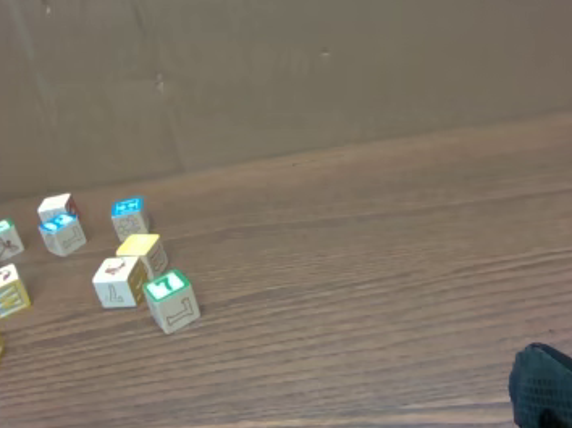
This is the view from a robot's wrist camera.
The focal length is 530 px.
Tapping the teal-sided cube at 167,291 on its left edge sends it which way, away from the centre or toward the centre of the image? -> toward the centre
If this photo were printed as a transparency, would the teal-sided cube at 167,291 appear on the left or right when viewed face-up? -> left
